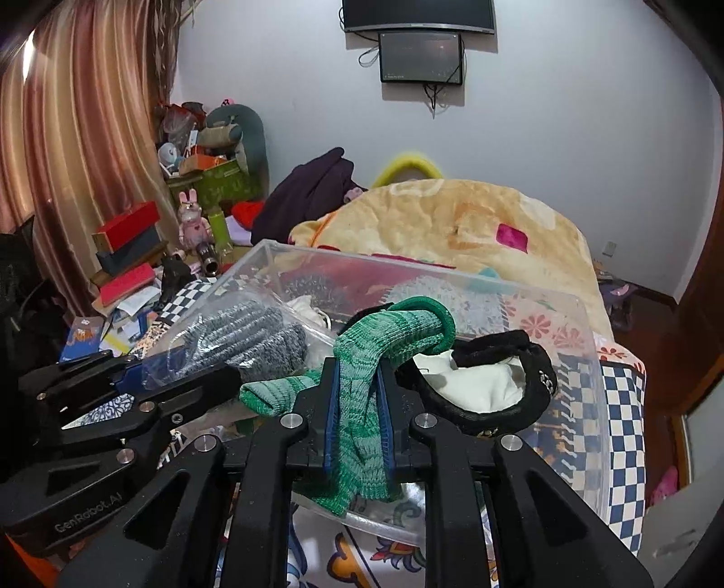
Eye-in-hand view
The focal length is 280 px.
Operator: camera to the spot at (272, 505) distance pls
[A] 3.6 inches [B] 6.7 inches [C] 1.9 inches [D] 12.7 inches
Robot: C
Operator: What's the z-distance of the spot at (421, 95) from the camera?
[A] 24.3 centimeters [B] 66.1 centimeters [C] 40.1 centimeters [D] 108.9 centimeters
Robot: D
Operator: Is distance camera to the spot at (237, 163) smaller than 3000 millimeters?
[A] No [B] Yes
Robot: B
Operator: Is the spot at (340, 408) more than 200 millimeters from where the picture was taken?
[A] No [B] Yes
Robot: A
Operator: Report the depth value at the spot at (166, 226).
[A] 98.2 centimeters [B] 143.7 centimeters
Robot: B
